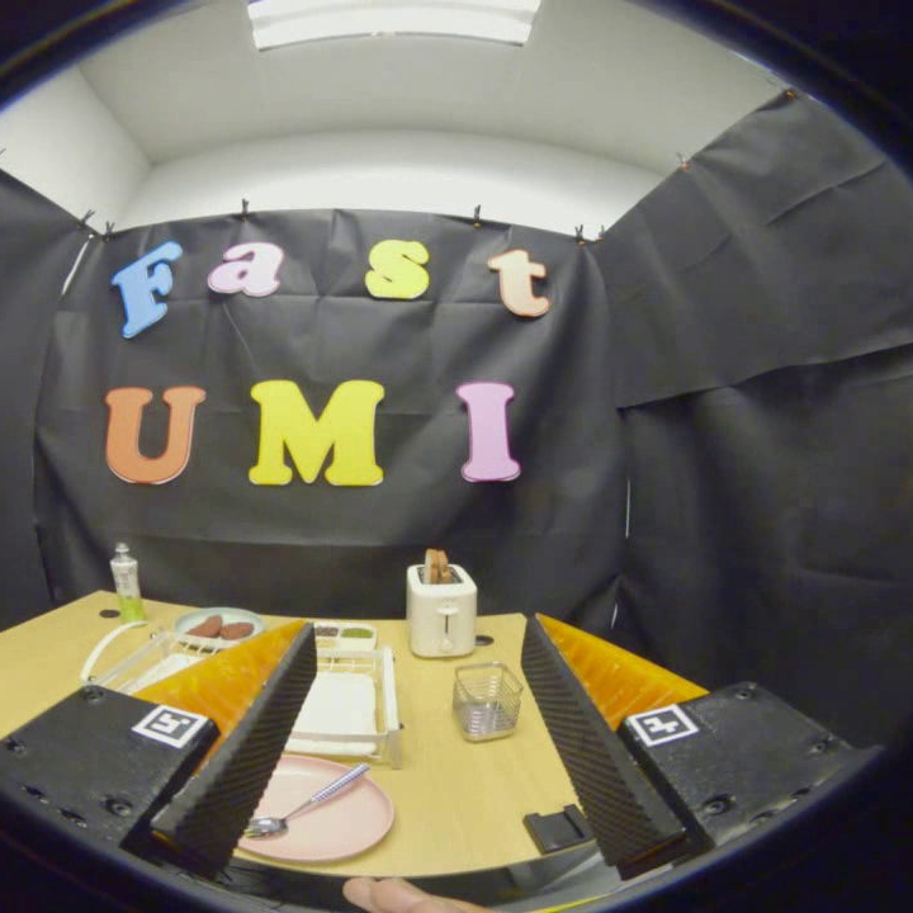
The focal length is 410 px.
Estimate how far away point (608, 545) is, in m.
1.101
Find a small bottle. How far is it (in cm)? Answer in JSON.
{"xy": [126, 583], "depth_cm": 64.1}
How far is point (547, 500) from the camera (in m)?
1.117
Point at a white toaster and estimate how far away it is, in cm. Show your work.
Location: (441, 608)
Opposite edges: (407, 610), (476, 610)
Size in pixels = 476 − 407 = 69 px
Real size ≈ 12.5 cm
Depth = focal length × real size / size in pixels = 410 × 12.5 / 69 = 74.3 cm
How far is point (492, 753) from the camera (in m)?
0.375
